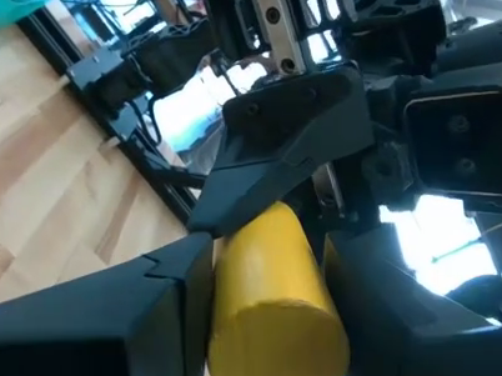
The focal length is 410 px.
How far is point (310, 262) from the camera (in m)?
0.097
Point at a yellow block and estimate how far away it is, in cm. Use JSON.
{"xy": [277, 355], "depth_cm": 7.9}
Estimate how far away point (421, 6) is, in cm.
23.1
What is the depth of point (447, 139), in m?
0.165
